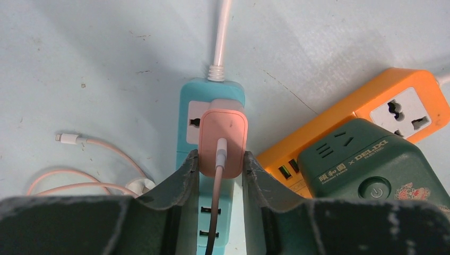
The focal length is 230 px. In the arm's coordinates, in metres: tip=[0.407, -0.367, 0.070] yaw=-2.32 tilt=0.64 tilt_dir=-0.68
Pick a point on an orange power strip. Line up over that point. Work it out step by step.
Orange power strip: pixel (371, 98)
Going straight down, the gripper lands at: (224, 156)
Offset right in the image ≈ 0.104 m
Offset up in the image ≈ 0.035 m
Image right, in the arm's axes = (cos(yaw), sin(yaw)) = (cos(-2.32), sin(-2.32)) = (-0.681, -0.732)
Image up, in the arm's axes = (-sin(yaw), cos(yaw)) = (0.732, -0.681)
Move = offset right × image right + offset up × image up = 0.104 × (-0.681, -0.732) + 0.035 × (0.732, -0.681) = (-0.045, -0.100) m
Target = tip + move = (0.407, -0.367) + (-0.045, -0.100) = (0.362, -0.467) m
Distance to move = √((-0.045)² + (-0.100)²) = 0.110 m
Lined up to begin with (within 0.02 m)? 0.110 ≥ 0.02, so no
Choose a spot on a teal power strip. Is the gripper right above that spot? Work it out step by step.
Teal power strip: pixel (202, 90)
Going straight down, the gripper lands at: (224, 156)
Offset right in the image ≈ -0.018 m
Offset up in the image ≈ 0.041 m
Image right, in the arm's axes = (cos(yaw), sin(yaw)) = (cos(-2.32), sin(-2.32)) = (-0.681, -0.732)
Image up, in the arm's axes = (-sin(yaw), cos(yaw)) = (0.732, -0.681)
Move = offset right × image right + offset up × image up = -0.018 × (-0.681, -0.732) + 0.041 × (0.732, -0.681) = (0.042, -0.015) m
Target = tip + move = (0.407, -0.367) + (0.042, -0.015) = (0.449, -0.382) m
Distance to move = √(0.042² + (-0.015)²) = 0.045 m
Lined up (within 0.02 m)? 0.045 ≥ 0.02, so no
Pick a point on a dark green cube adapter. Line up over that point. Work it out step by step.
Dark green cube adapter: pixel (363, 164)
Going straight down, the gripper lands at: (224, 156)
Offset right in the image ≈ 0.072 m
Offset up in the image ≈ 0.008 m (measured in the arm's xy plane; from this camera angle, the point appears below the landing spot)
Image right, in the arm's axes = (cos(yaw), sin(yaw)) = (cos(-2.32), sin(-2.32)) = (-0.681, -0.732)
Image up, in the arm's axes = (-sin(yaw), cos(yaw)) = (0.732, -0.681)
Move = offset right × image right + offset up × image up = 0.072 × (-0.681, -0.732) + 0.008 × (0.732, -0.681) = (-0.043, -0.058) m
Target = tip + move = (0.407, -0.367) + (-0.043, -0.058) = (0.364, -0.425) m
Distance to move = √((-0.043)² + (-0.058)²) = 0.072 m
Lined up to begin with (within 0.02 m)? 0.072 ≥ 0.02, so no
